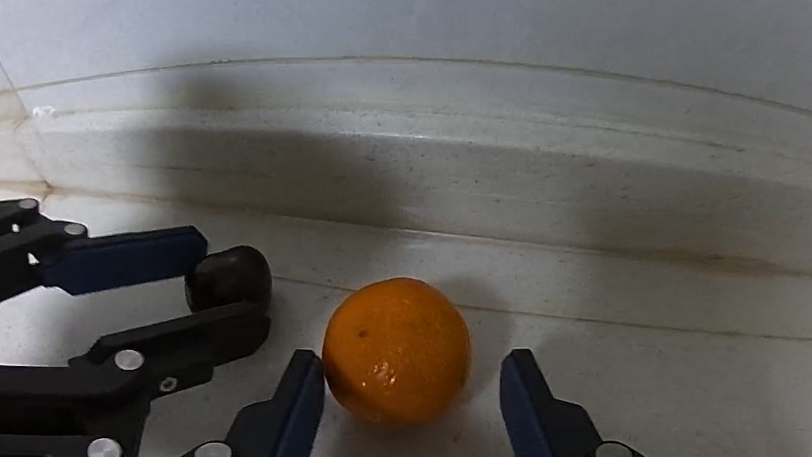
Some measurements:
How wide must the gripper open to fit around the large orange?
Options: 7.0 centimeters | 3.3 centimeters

3.3 centimeters

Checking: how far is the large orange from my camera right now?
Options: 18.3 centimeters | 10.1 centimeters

10.1 centimeters

